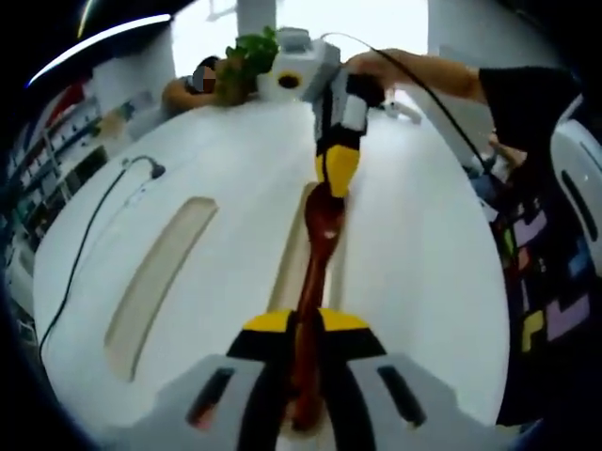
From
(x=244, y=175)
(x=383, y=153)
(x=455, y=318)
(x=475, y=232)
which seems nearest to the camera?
(x=455, y=318)

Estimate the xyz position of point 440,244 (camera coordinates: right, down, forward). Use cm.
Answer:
(15.3, 2.4, 18.8)

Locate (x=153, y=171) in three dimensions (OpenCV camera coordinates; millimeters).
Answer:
(-303, -103, 293)

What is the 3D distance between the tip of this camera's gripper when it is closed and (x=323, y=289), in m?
0.03

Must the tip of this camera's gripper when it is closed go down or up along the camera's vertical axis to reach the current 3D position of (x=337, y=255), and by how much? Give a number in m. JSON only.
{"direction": "up", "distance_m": 0.021}

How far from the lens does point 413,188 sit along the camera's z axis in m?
0.26

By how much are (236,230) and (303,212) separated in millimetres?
78

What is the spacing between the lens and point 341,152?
0.538 feet

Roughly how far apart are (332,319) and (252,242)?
0.13 metres

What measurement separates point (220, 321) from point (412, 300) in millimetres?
165

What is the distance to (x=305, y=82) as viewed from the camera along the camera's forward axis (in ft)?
0.55

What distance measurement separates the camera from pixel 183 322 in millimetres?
132

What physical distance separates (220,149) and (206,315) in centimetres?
33.4

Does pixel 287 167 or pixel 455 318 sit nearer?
pixel 455 318

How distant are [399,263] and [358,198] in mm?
100

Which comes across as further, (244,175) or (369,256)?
(244,175)

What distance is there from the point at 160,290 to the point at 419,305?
248 mm

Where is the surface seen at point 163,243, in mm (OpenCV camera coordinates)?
(-174, 24, 192)

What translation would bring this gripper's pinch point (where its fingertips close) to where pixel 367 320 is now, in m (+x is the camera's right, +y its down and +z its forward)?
(0.051, 0.027, 0.015)

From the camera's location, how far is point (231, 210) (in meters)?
0.23

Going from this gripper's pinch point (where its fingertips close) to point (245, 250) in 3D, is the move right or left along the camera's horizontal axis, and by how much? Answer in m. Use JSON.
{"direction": "left", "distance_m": 0.059}

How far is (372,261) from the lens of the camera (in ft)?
0.58

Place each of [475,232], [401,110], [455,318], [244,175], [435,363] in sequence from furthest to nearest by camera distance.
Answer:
1. [401,110]
2. [244,175]
3. [475,232]
4. [455,318]
5. [435,363]

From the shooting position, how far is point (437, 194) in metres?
0.25

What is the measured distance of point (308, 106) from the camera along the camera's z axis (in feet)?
2.00

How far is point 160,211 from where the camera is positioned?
0.763ft

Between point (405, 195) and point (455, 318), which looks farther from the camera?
point (405, 195)
